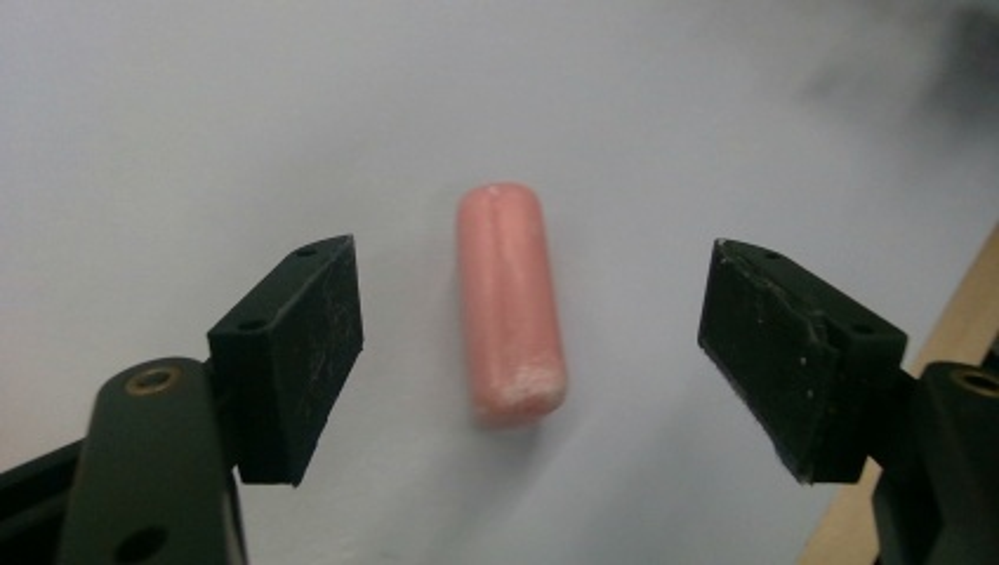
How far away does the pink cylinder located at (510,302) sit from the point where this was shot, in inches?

6.1 inches

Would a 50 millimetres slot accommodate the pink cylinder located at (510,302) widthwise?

yes

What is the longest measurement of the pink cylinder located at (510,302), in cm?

7.7 centimetres

